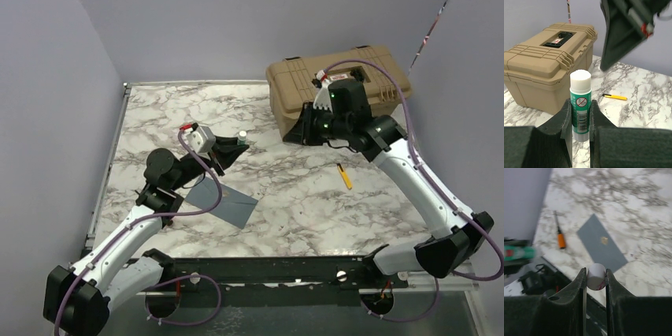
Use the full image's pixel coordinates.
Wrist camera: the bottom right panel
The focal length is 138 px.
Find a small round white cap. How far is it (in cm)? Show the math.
Location: (596, 278)
Opposite edges: (596, 263), (596, 290)
Size in pixels = 290 − 263 = 27 px
Real size ≈ 2.7 cm
Distance from the camera = focal length × real size ÷ size in pixels = 138 × 2.7 ÷ 27 = 13.8 cm
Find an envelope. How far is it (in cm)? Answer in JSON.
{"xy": [601, 243], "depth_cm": 48.9}
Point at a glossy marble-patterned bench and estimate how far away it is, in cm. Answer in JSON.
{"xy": [659, 255], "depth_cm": 38.6}
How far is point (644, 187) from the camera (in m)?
0.406
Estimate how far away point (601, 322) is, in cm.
49.2
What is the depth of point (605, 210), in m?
0.479
